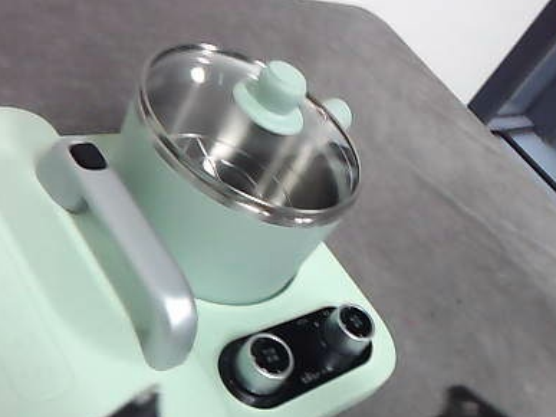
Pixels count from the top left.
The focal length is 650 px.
Give me the difference in range between the point at 140,2 and the point at 339,190, the first being farther. Measure in cm.
=> 32.3 cm, approximately.
Give me the difference in range between the point at 411,38 and the point at 390,306, the first being farther. Measure in cm.
=> 69.5 cm, approximately.
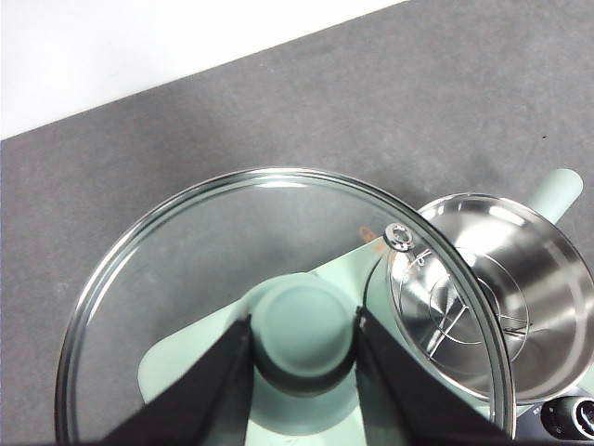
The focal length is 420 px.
Give me the difference in range between the point at 148,98 and the point at 522,386, the first being farther. Measure in cm.
=> 22.4 cm, approximately.
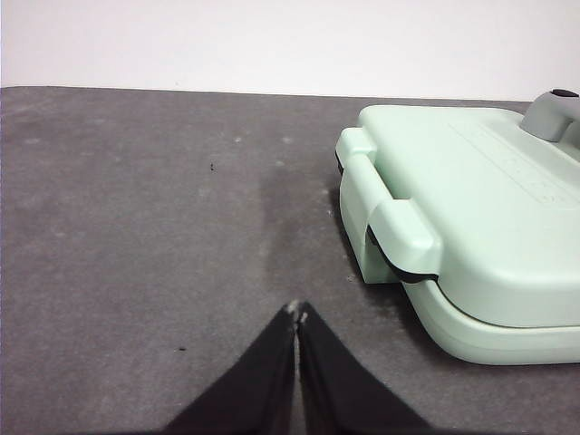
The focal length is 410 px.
Give me the difference in range between the point at 255,259 and the point at 258,391, the first being farther. Measure in cm.
=> 25.0 cm, approximately.
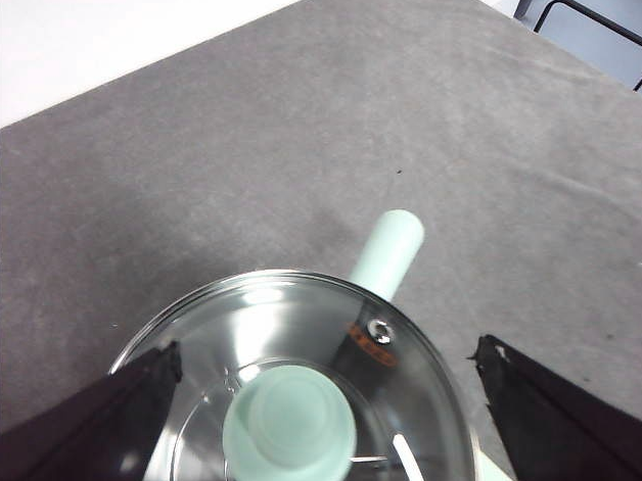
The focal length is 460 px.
Give me the difference in range between the point at 528,281 and the point at 351,363, the first being farther. Measure in cm.
=> 18.0 cm, approximately.
